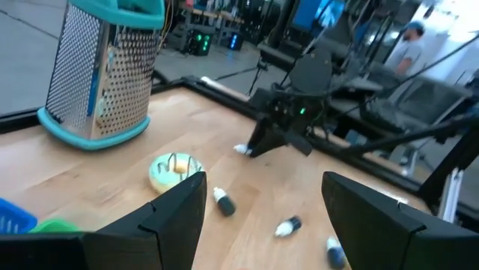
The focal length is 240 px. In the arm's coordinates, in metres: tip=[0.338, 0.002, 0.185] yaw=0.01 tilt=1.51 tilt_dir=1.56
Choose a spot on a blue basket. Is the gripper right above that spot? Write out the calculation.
Blue basket: pixel (17, 220)
Going straight down, the gripper lands: below the image
Gap right in the image ≈ -0.152 m
Gap up in the image ≈ 0.060 m
Image right, in the arm's axes = (cos(yaw), sin(yaw)) = (cos(0.01), sin(0.01)) = (1.000, 0.010)
Image up, in the arm's axes = (-sin(yaw), cos(yaw)) = (-0.010, 1.000)
Move = gap right * image right + gap up * image up = -0.152 * (1.000, 0.010) + 0.060 * (-0.010, 1.000) = (-0.153, 0.058) m
Goal = tip + move = (0.338, 0.002) + (-0.153, 0.058) = (0.185, 0.060) m
Distance to move = sqrt((-0.153)^2 + 0.058^2) = 0.164 m
Lined up (within 0.02 m)? 0.164 >= 0.02, so no
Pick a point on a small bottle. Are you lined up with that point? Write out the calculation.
Small bottle: pixel (225, 203)
Going straight down, the gripper lands: below the image
Gap right in the image ≈ 0.027 m
Gap up in the image ≈ 0.190 m
Image right, in the arm's axes = (cos(yaw), sin(yaw)) = (cos(0.01), sin(0.01)) = (1.000, 0.010)
Image up, in the arm's axes = (-sin(yaw), cos(yaw)) = (-0.010, 1.000)
Move = gap right * image right + gap up * image up = 0.027 * (1.000, 0.010) + 0.190 * (-0.010, 1.000) = (0.025, 0.190) m
Goal = tip + move = (0.338, 0.002) + (0.025, 0.190) = (0.363, 0.192) m
Distance to move = sqrt(0.025^2 + 0.190^2) = 0.192 m
Lined up (within 0.02 m)? 0.192 >= 0.02, so no
